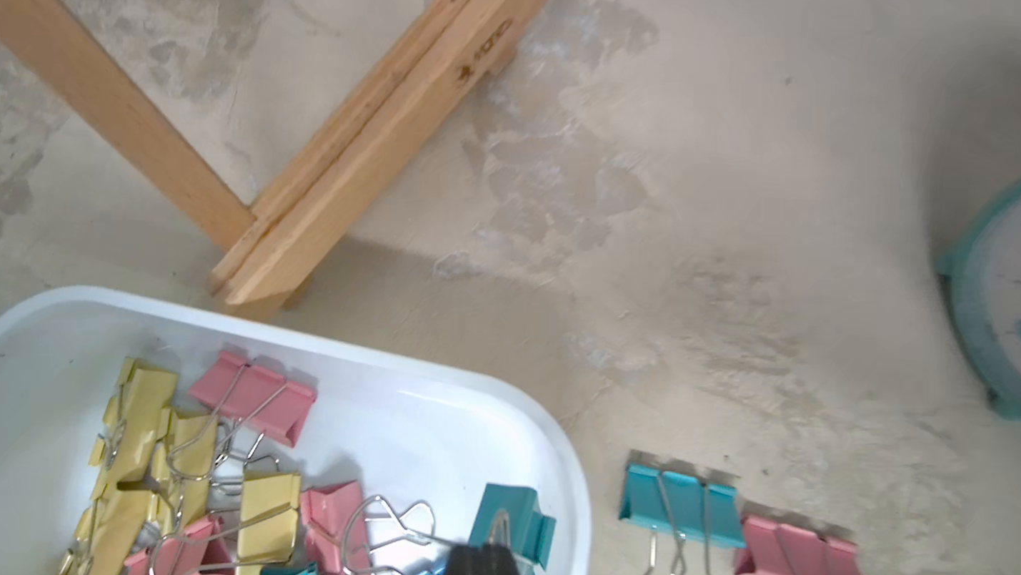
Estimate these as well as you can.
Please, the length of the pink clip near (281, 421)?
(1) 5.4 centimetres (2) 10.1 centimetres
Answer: 1
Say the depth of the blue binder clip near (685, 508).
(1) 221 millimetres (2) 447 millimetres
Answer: 1
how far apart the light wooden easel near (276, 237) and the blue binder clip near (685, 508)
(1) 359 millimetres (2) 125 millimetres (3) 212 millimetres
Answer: 3
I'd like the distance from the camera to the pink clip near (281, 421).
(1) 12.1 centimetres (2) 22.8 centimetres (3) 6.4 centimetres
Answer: 2
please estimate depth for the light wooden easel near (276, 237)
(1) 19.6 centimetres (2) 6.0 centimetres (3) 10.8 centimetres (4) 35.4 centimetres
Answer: 1
